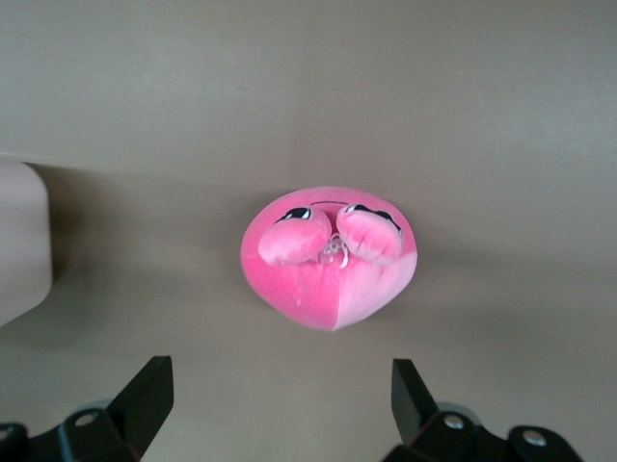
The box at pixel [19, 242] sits 41.5 cm from the camera.
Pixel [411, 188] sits 44.0 cm from the camera.
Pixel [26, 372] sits 52.9 cm from the camera.
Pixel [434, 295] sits 46.4 cm from the camera.
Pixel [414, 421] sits 11.8 cm from the camera.
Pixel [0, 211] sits 38.5 cm from the camera.
